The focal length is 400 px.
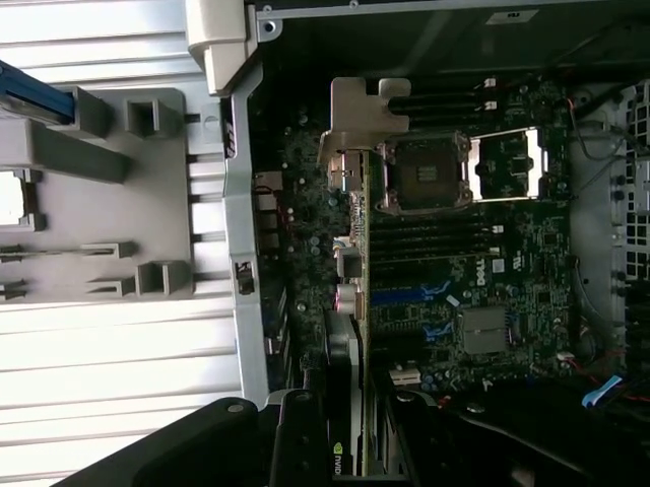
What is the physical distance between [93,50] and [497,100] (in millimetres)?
395

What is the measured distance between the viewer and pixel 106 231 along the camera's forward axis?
397 mm

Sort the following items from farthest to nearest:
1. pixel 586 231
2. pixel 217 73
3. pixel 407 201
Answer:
pixel 586 231 → pixel 407 201 → pixel 217 73

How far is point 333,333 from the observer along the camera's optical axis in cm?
15.2

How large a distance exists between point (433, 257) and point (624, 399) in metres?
0.223

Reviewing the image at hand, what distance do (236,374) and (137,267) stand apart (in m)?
0.148

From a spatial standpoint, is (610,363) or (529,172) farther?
(610,363)

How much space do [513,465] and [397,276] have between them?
307 mm

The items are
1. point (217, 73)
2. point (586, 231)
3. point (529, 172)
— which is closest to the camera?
point (217, 73)

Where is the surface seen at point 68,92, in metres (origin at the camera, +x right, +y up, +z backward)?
(-0.224, 0.137, -0.347)

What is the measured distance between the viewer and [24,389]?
41.6 cm

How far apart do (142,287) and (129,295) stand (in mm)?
36

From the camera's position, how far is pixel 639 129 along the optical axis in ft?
1.249

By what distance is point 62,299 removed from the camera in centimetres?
39.9

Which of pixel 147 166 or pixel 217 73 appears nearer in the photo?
pixel 217 73

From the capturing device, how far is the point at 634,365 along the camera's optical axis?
0.355 meters

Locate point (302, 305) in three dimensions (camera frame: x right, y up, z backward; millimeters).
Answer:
(-21, -56, -394)

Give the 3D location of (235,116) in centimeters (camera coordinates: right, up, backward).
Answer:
(-5.5, 8.2, -24.7)

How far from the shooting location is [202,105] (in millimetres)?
394

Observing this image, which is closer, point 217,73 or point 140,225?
point 217,73

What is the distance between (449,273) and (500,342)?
0.282ft

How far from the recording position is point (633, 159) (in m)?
0.320

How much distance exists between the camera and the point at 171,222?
0.399 metres
